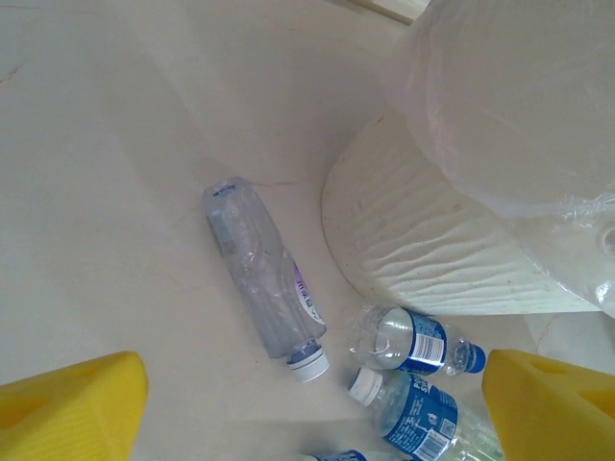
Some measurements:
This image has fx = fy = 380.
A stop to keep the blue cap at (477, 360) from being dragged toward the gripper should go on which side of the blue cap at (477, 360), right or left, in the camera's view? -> left
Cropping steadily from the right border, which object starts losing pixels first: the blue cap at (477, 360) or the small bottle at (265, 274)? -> the blue cap
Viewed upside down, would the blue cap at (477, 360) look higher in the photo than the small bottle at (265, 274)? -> yes
